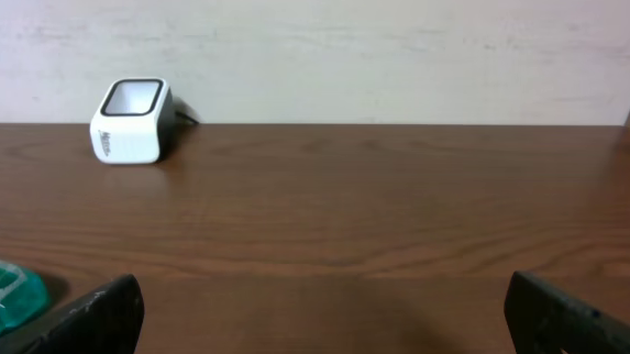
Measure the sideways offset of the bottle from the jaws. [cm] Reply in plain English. 22.3 centimeters left.
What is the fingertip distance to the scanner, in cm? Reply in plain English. roughly 44.9 centimeters
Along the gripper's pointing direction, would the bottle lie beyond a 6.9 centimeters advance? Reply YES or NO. YES
